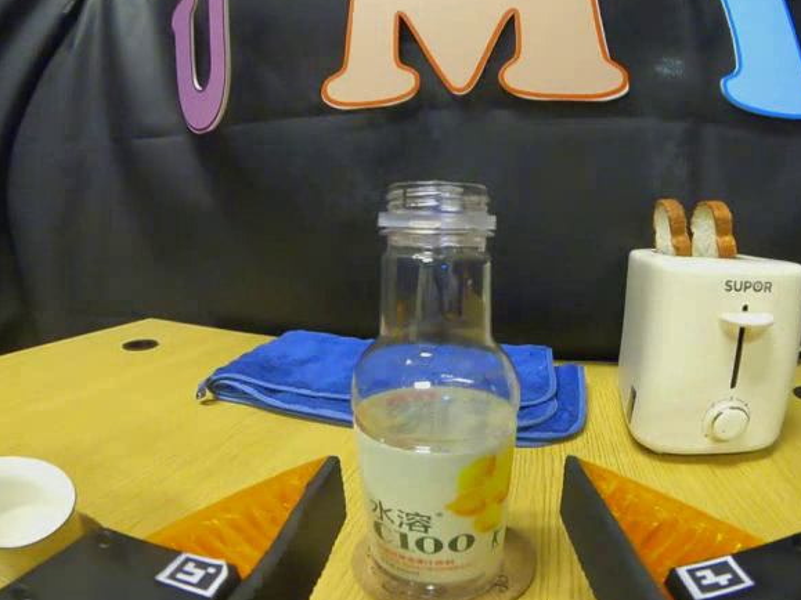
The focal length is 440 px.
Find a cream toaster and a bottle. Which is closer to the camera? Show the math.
Cream toaster: at (713, 306), depth ~ 25.4 cm
Bottle: at (436, 386), depth ~ 12.7 cm
Comparison: 12.7 < 25.4
Closer to the camera: bottle
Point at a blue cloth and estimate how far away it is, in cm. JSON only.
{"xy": [288, 379], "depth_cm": 39.1}
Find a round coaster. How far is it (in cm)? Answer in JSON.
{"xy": [509, 586], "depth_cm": 15.9}
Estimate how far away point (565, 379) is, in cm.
40.6
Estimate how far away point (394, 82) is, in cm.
48.4
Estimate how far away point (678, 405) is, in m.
0.268
